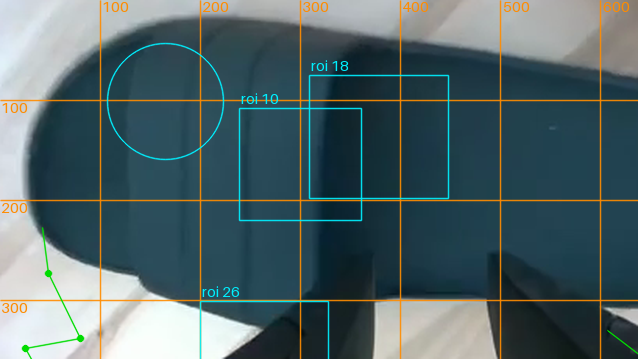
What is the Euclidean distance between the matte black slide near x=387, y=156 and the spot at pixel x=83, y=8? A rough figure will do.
0.13 m.

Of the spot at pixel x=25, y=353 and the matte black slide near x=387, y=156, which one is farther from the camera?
The spot at pixel x=25, y=353.

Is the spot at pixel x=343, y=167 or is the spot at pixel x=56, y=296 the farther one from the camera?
The spot at pixel x=56, y=296.

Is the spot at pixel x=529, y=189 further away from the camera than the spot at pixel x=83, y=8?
No.

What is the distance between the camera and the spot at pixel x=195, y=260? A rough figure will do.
0.15 m.

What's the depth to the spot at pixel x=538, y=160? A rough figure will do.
0.15 m.

